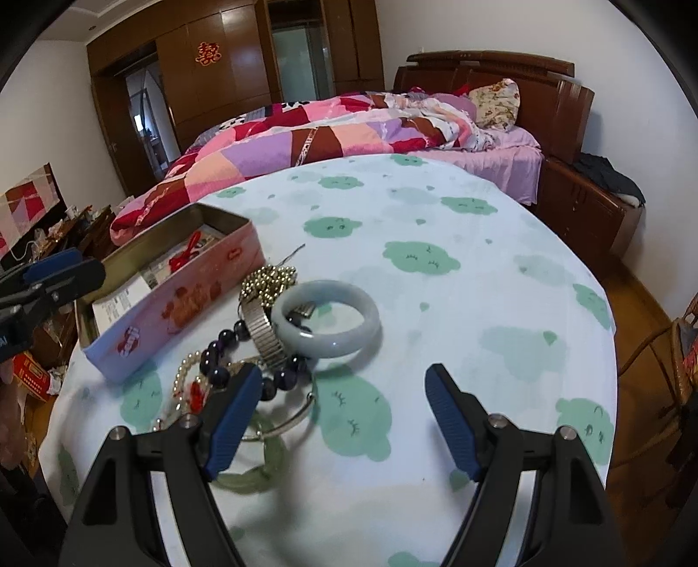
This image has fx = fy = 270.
| farther from viewpoint the spot at (324, 420) vs the open pink tin at (175, 301) | The open pink tin at (175, 301). |
| the counter at (502, 271) camera depth | 0.203 metres. |
| the spot at (307, 388) depth (from camera) | 0.160 metres. |
| deeper of the spot at (386, 479) and the bed at (349, 127) | The bed at (349, 127). |
| farther of the spot at (488, 145) and the spot at (333, 165) | The spot at (488, 145). |
